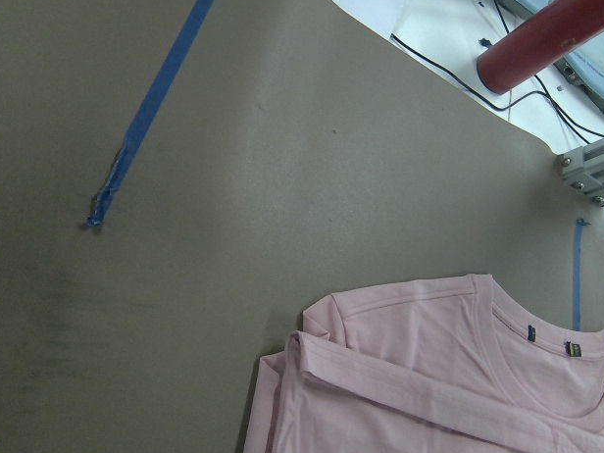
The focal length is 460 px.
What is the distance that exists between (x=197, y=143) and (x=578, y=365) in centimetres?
36.6

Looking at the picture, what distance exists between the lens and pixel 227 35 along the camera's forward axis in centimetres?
32.2

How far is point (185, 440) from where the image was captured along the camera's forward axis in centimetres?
23.5

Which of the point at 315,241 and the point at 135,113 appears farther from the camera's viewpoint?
the point at 315,241

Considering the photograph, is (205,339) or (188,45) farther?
(188,45)

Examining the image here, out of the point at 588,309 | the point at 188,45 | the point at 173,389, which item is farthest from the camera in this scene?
the point at 588,309

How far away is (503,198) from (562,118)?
1.282ft

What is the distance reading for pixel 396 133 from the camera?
37.3cm

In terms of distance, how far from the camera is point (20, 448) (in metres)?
0.202

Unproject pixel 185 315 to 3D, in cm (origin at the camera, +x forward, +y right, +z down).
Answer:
(25.3, -6.5, 4.9)

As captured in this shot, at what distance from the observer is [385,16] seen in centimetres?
55.5

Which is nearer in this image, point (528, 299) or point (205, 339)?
point (205, 339)

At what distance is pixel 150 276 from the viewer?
0.250 meters

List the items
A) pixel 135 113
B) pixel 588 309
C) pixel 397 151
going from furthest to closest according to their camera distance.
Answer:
pixel 588 309, pixel 397 151, pixel 135 113

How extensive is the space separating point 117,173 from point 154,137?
33 millimetres

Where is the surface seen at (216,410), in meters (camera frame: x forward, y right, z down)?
(0.246, -0.046, 0.100)

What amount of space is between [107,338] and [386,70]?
301 mm

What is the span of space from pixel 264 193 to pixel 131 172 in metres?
0.082

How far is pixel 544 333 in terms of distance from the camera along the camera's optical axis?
0.386 meters

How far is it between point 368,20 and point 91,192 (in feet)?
1.358

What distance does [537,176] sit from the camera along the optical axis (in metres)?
0.447

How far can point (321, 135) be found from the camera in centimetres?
33.6

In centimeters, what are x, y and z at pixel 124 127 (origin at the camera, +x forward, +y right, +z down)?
(26.8, -10.4, -5.8)
